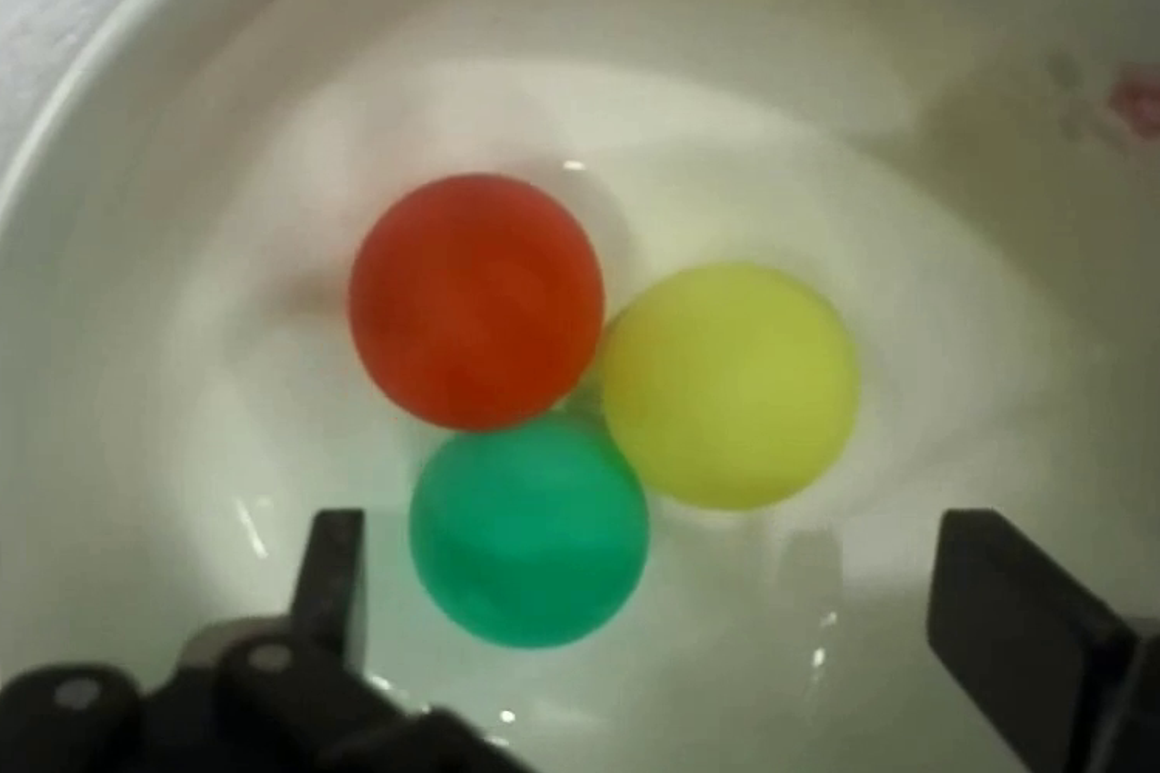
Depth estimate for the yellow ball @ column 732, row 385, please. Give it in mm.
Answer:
181 mm.
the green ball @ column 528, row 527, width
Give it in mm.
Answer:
41 mm.
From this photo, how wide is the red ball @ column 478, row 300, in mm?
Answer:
42 mm.
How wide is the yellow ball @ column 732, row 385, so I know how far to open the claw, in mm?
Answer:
42 mm.
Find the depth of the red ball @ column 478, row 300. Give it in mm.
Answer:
176 mm.
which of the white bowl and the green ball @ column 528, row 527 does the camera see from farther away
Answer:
The green ball.
